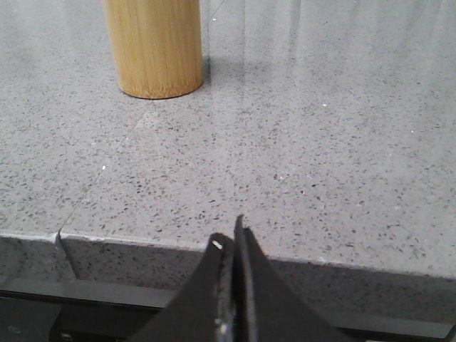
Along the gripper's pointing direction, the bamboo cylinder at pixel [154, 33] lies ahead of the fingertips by 19.6 cm.
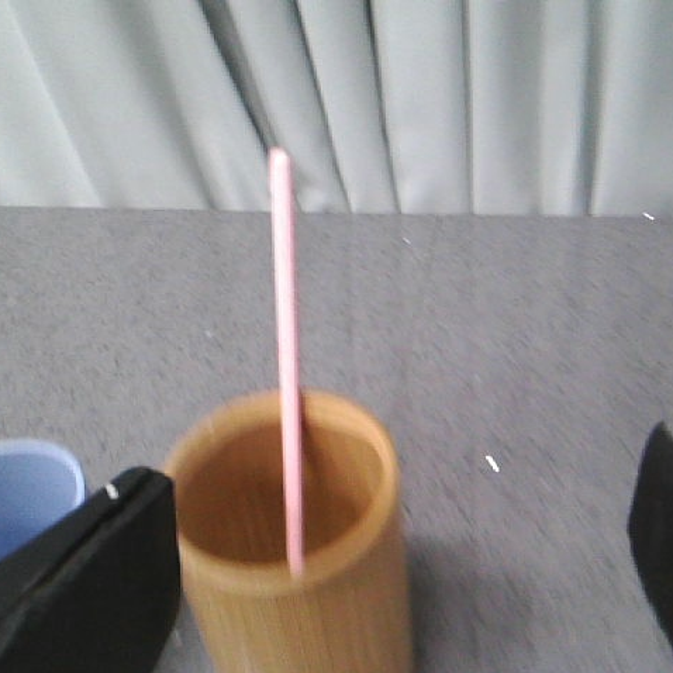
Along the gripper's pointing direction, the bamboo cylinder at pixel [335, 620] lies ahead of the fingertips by 7.5 cm.
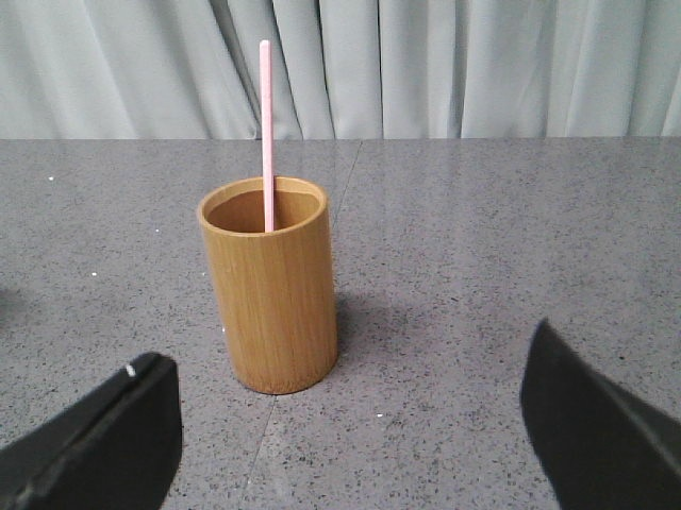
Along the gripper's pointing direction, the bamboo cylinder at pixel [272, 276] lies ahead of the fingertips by 18.3 cm.
